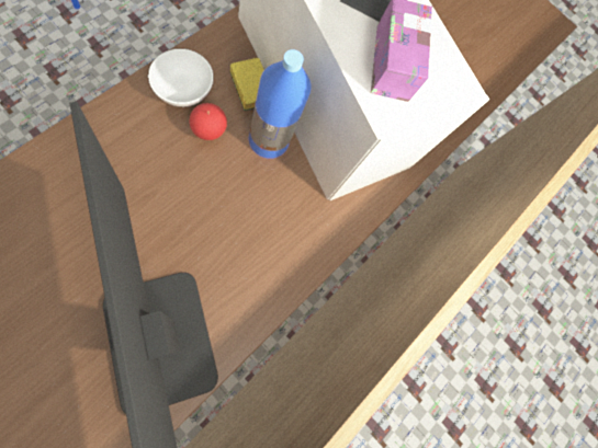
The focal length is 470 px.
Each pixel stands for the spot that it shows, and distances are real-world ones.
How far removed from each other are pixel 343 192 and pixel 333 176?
69 mm

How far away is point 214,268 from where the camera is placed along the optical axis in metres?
0.917

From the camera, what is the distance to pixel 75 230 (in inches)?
34.85

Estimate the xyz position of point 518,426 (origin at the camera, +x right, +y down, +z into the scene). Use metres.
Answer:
(0.819, 0.752, 1.833)

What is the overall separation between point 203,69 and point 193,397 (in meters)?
0.649

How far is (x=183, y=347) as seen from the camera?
34.04 inches

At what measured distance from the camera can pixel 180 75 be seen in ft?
3.264

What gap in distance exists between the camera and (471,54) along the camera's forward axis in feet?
3.806

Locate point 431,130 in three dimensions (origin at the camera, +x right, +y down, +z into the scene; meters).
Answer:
(0.224, -0.158, 0.781)

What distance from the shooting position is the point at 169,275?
89.0 centimetres

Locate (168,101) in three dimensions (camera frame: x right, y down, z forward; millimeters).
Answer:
(-264, -248, 925)

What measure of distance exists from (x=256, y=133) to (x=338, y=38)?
0.866ft

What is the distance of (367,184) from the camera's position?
1.008 m

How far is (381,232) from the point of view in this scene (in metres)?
1.917

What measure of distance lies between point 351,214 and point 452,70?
365 millimetres

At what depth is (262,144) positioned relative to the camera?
3.049ft
